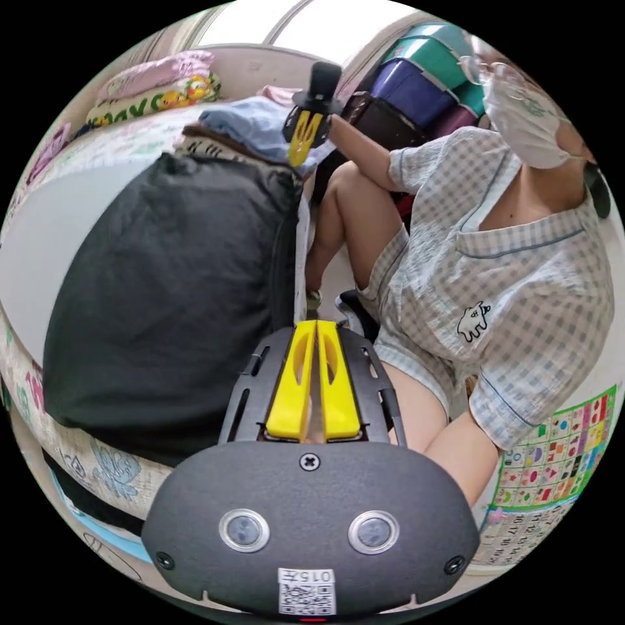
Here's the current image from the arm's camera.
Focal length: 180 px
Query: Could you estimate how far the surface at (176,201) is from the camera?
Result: 0.227 m.
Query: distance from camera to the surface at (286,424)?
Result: 0.060 m.
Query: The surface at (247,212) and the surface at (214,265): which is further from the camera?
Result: The surface at (247,212).
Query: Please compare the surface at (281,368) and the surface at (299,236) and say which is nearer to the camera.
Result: The surface at (281,368).
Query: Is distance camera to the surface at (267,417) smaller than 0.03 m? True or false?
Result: False.
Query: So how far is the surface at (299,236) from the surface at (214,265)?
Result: 0.153 m.
